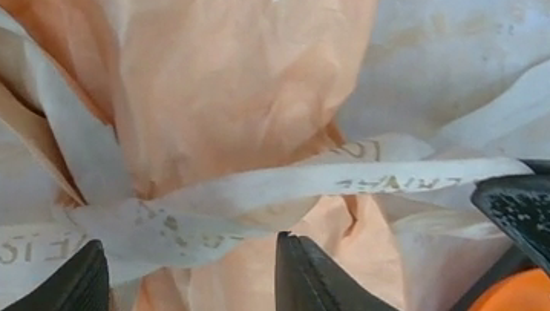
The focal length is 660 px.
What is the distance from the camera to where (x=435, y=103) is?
29.5 cm

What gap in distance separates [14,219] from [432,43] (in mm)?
185

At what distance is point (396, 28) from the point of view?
0.280 meters

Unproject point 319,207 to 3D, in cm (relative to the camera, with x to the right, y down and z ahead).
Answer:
(1.3, 1.6, 20.7)

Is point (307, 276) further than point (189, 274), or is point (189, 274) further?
point (189, 274)

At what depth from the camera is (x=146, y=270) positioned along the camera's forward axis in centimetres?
17.1

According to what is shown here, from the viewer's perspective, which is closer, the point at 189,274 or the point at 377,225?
the point at 189,274

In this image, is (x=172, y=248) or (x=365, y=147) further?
(x=365, y=147)

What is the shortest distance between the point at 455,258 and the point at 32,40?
21.3 cm

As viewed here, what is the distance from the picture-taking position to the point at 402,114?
0.288m

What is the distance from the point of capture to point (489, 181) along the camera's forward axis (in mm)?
214

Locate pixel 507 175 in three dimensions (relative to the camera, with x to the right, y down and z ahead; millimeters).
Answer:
(71, 6, 212)

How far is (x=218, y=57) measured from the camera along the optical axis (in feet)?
0.584

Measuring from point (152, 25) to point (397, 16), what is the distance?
0.144m

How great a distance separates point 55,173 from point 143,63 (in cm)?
6.1

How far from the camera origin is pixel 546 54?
0.324 m

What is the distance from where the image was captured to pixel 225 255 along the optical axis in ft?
0.605

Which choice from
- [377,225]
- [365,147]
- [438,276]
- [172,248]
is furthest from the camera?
[438,276]

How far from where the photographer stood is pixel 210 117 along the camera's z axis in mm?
182

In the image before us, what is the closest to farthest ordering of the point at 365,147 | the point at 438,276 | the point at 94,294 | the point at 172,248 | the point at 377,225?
the point at 94,294, the point at 172,248, the point at 365,147, the point at 377,225, the point at 438,276

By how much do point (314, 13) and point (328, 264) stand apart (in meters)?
0.087

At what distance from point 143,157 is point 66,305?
3.07 inches

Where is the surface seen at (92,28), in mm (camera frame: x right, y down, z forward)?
(-50, -34, 175)
